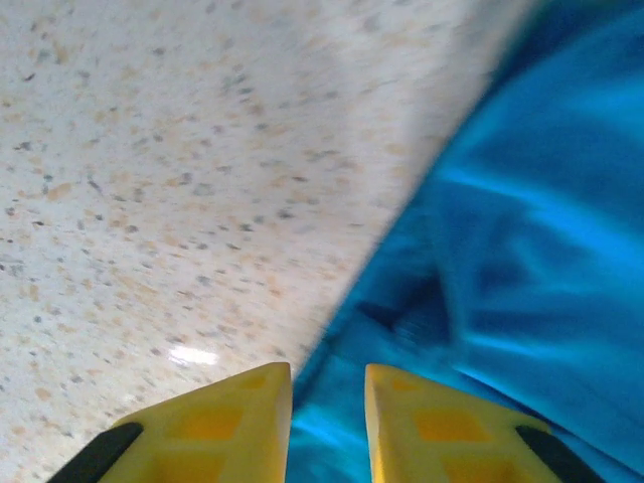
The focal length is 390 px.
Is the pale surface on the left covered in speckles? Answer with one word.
Yes
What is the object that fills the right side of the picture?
It is a piece of blue fabric with folds in it.
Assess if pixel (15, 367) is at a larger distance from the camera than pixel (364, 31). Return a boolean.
true
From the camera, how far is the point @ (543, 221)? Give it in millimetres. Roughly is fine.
117 mm
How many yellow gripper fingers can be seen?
Two fingers
